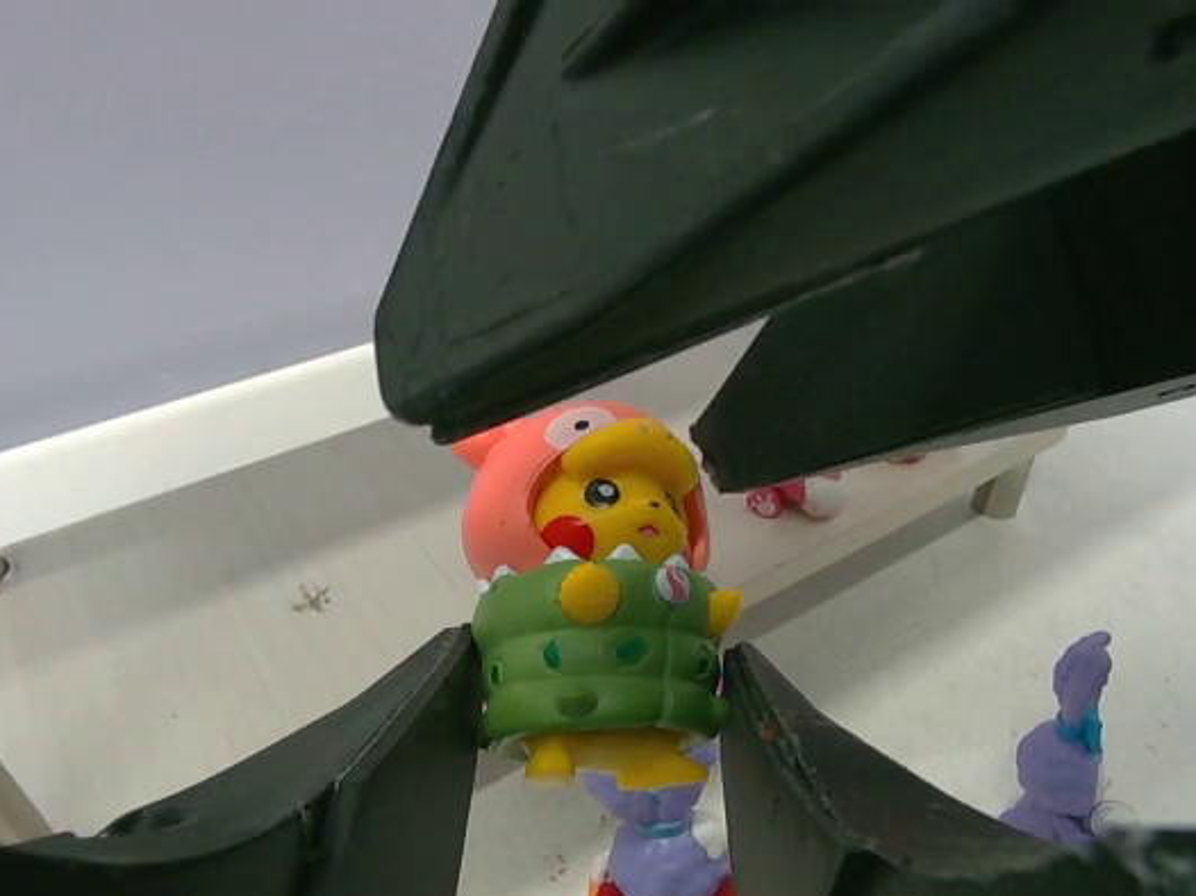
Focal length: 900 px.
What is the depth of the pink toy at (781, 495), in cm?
37.5
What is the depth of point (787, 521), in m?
0.383
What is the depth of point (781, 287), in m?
0.071
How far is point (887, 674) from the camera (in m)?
0.404
